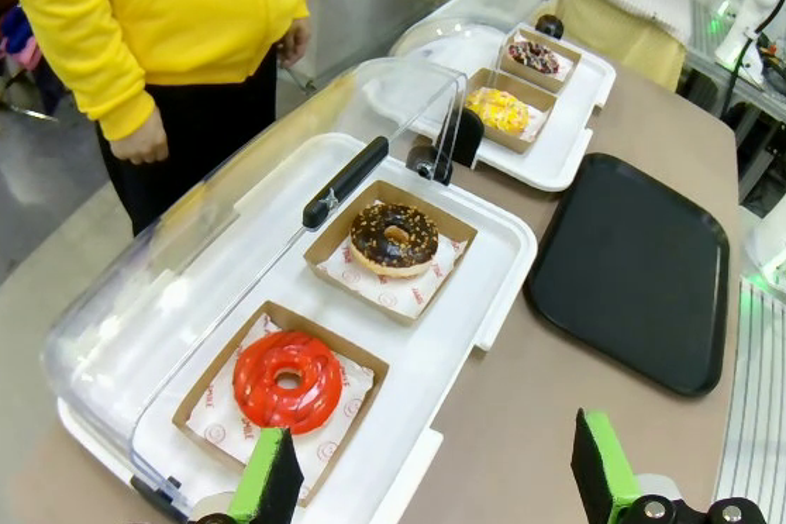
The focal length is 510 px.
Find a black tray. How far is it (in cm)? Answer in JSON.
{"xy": [628, 276], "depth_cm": 58.6}
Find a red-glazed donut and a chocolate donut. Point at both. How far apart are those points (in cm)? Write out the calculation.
Red-glazed donut: at (303, 407), depth: about 39.3 cm
Chocolate donut: at (393, 238), depth: about 52.4 cm
Gap in the image plane: about 16.0 cm
Depth gap = 52.4 - 39.3 = 13.1 cm
Total distance = sqrt(gap in the image plane^2 + depth gap^2) = sqrt(16.0^2 + 13.1^2) = 20.7 cm
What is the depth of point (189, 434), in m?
0.383
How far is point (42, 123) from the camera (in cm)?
193.0
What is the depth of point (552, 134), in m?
0.728
